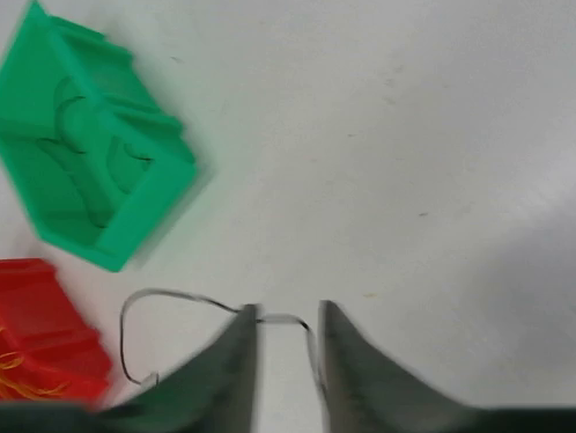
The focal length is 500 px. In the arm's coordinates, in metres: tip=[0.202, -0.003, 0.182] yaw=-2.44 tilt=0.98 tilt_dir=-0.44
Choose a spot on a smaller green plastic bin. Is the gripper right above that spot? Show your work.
Smaller green plastic bin: pixel (94, 153)
Going straight down, the gripper lands at: (444, 270)
Error right in the picture ~ -0.318 m
Error up in the picture ~ 0.096 m
Picture right, in the arm's axes = (cos(yaw), sin(yaw)) = (cos(-2.44), sin(-2.44)) = (-0.764, -0.645)
Picture up, in the arm's axes = (-sin(yaw), cos(yaw)) = (0.645, -0.764)
Move = error right * picture right + error up * picture up = -0.318 * (-0.764, -0.645) + 0.096 * (0.645, -0.764) = (0.305, 0.132) m
New position = tip + move = (0.202, -0.003) + (0.305, 0.132) = (0.507, 0.129) m
Distance to move = sqrt(0.305**2 + 0.132**2) = 0.332 m
Lined up (within 0.02 m)? 0.332 >= 0.02, so no
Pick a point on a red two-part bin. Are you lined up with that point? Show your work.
Red two-part bin: pixel (50, 361)
Going straight down, the gripper lands at: (444, 270)
Error right in the picture ~ -0.307 m
Error up in the picture ~ -0.085 m
Picture right, in the arm's axes = (cos(yaw), sin(yaw)) = (cos(-2.44), sin(-2.44)) = (-0.764, -0.645)
Picture up, in the arm's axes = (-sin(yaw), cos(yaw)) = (0.645, -0.764)
Move = error right * picture right + error up * picture up = -0.307 * (-0.764, -0.645) + (-0.085) * (0.645, -0.764) = (0.180, 0.263) m
New position = tip + move = (0.202, -0.003) + (0.180, 0.263) = (0.382, 0.260) m
Distance to move = sqrt(0.180**2 + 0.263**2) = 0.319 m
Lined up (within 0.02 m)? 0.319 >= 0.02, so no
